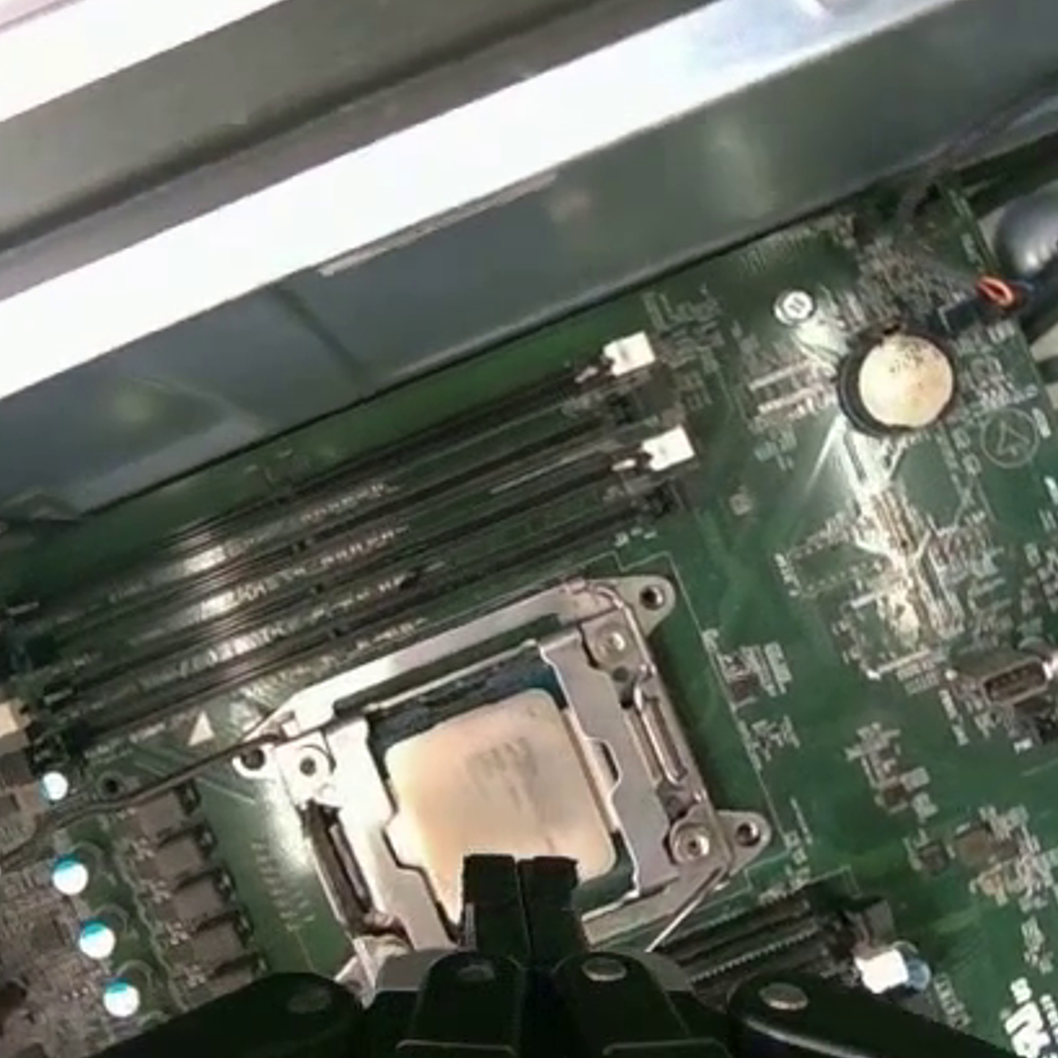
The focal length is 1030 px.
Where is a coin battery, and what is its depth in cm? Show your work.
Pixel: (898, 378)
Edges: (834, 378), (955, 378)
Apparent span = 955 - 834 = 121 px
Real span: about 2.4 cm
Depth = focal length * real span / apparent span = 1030 * 2.4 / 121 = 20.4 cm
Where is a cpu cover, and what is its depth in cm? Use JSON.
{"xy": [635, 699], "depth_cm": 21.8}
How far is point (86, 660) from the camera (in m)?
0.224
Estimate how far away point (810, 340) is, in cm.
22.2
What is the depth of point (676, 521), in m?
0.223
